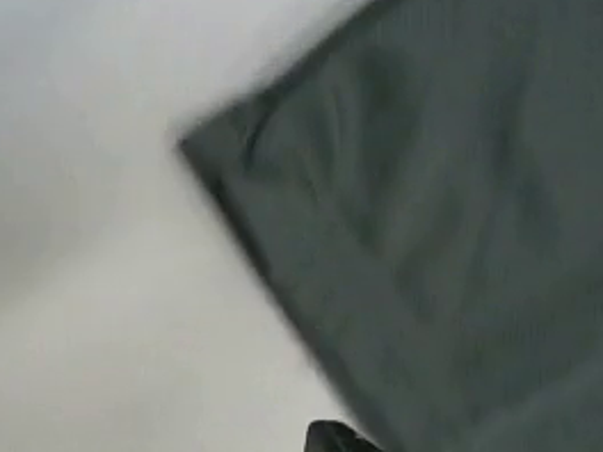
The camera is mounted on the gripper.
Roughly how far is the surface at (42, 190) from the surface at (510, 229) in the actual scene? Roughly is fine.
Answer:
Just about 11 centimetres.
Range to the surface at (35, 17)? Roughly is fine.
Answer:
Depth: 19 centimetres.
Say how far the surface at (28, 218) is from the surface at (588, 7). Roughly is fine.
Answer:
It comes to 13 centimetres.
